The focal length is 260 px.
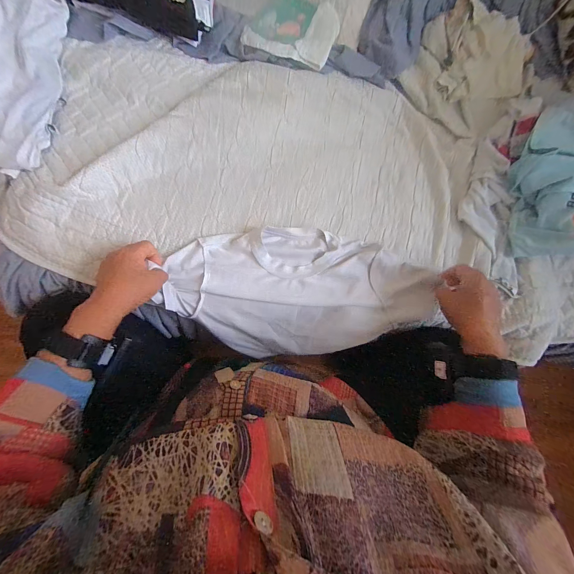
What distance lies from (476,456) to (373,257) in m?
0.288

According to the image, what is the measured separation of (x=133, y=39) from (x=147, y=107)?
12.4 cm

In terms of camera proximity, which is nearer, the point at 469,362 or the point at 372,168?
the point at 469,362

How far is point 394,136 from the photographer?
51.2 cm

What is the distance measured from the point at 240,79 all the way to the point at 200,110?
0.099 m

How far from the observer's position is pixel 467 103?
1.805 ft

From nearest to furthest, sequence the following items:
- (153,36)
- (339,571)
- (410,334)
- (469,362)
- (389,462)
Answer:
(339,571), (389,462), (469,362), (410,334), (153,36)

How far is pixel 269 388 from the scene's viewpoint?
326 mm

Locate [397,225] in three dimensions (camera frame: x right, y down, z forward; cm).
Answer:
(20.1, -11.3, 47.0)

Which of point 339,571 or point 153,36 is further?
point 153,36

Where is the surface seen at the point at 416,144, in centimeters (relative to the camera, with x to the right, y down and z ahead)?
(25.9, -28.4, 51.3)

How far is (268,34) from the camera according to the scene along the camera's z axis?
1.600 ft

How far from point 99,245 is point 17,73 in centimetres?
32.5

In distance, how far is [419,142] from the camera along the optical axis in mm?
514

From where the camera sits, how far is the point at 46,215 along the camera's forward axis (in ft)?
1.268

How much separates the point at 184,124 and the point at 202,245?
220 mm

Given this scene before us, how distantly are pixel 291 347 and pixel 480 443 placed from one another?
282 millimetres

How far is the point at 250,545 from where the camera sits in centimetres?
16.6

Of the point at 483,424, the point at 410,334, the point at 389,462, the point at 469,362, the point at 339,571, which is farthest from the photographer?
the point at 410,334

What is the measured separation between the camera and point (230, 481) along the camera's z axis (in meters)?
0.198

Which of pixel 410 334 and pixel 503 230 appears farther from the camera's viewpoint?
pixel 503 230

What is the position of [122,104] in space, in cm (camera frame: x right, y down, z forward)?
(-28.8, -32.1, 45.2)

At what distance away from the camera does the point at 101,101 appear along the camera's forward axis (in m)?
0.449
